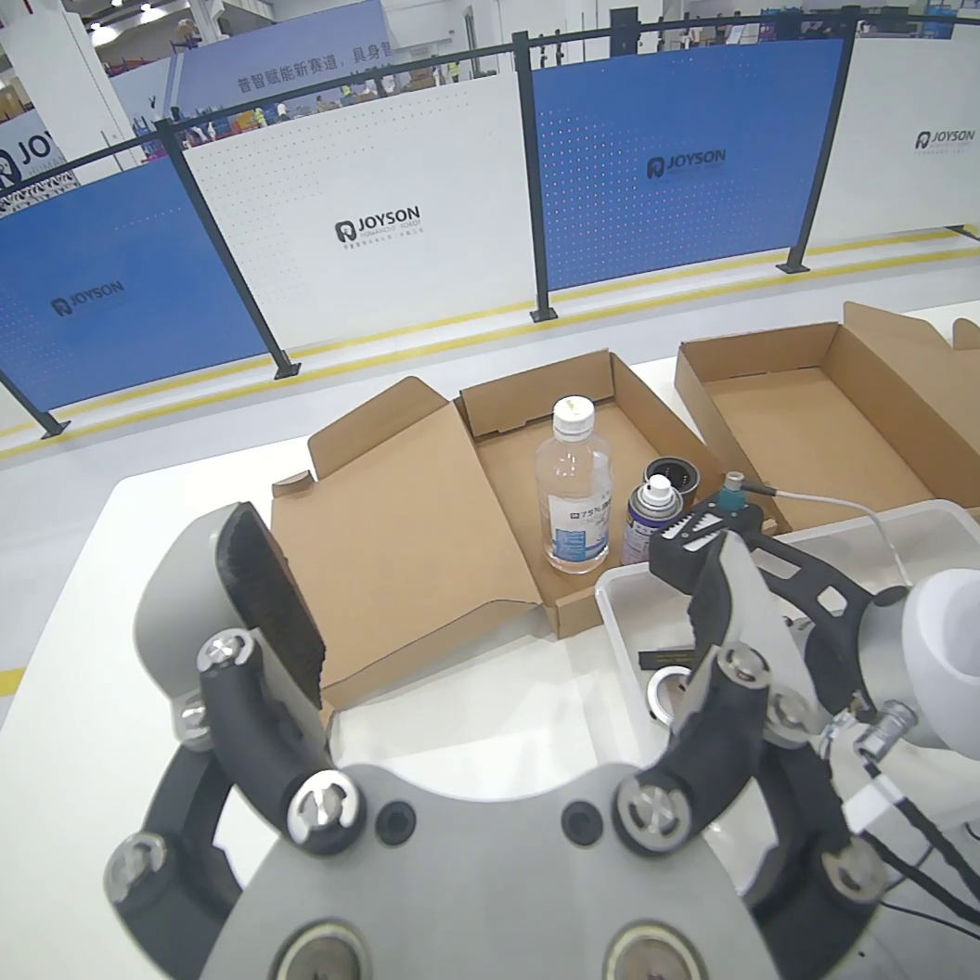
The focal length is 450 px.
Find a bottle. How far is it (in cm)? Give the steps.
Pixel: (573, 470)
Opposite edges: (538, 489), (612, 481)
Size in pixels = sqrt((612 - 538)^2 + (489 - 481)^2) = 74 px
True size: about 6.1 cm
Depth = focal length * true size / size in pixels = 450 * 6.1 / 74 = 37.1 cm
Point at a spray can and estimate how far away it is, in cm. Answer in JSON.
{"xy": [656, 501], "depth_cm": 36.2}
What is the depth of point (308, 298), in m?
2.268
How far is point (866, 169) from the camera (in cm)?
210.1
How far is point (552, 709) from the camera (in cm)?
37.0
